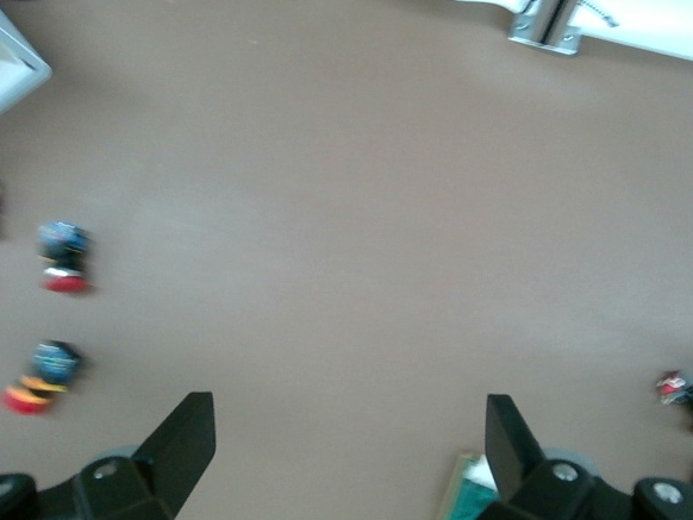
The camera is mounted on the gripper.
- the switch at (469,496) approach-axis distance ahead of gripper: 259 mm
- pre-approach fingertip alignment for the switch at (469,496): Right: 97 mm, then down: 202 mm
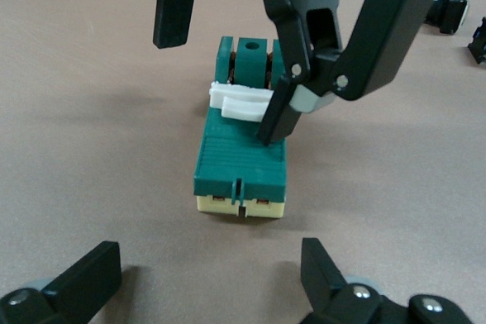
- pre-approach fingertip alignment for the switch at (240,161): Right: 15 mm, then up: 50 mm
